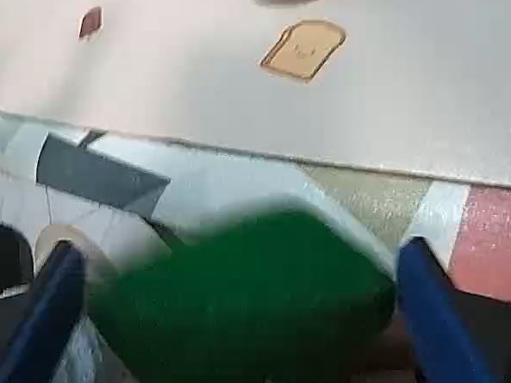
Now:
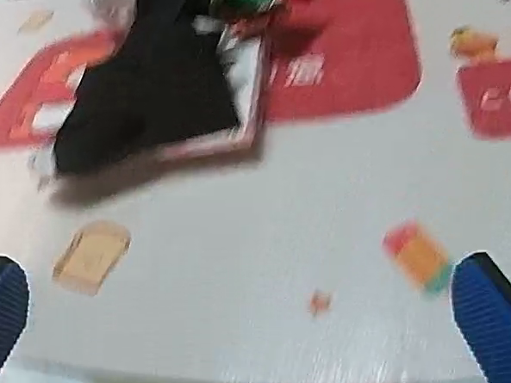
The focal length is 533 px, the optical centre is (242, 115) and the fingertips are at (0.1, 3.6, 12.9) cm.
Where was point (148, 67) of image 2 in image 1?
out of view
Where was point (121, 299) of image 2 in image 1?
[338, 88]
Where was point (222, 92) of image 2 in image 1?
out of view
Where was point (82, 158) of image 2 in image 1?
out of view
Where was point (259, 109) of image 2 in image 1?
out of view
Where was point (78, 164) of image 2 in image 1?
out of view
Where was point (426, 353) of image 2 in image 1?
out of view
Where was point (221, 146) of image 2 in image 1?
out of view
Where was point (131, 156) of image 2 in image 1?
out of view
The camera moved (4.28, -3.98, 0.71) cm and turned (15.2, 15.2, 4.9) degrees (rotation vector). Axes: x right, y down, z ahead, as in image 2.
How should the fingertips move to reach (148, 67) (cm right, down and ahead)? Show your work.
Same point in image 1: out of view, so can't triangulate
Estimated depth ≈ 36.4 cm
Right of the camera = (x − centre x) × depth ÷ focal length = (148 − 242) × 36.4 ÷ 533 = -6.4 cm
Down from the camera = (y − centre y) × depth ÷ focal length = (67 − 115) × 36.4 ÷ 533 = -3.3 cm
Offset = (right, down, depth) − fingertips = (-6.4, -3.3, 36.4) − (0.1, 3.6, 12.9) = (-6.5, -6.9, 23.5) cm
Between the fingers? no
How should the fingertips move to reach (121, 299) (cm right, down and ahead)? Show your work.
Same point in image 1: (338, 88)
Lens distortion: too large to triangulate
Estimated depth ≈ 27.2 cm
Right of the camera ≈ -6.5 cm
Down from the camera ≈ 10.1 cm
Offset = (right, down, depth) − fingertips = (-6.5, 10.1, 27.2) − (0.1, 3.6, 12.9) = (-6.6, 6.5, 14.3) cm
Between the fingers? no
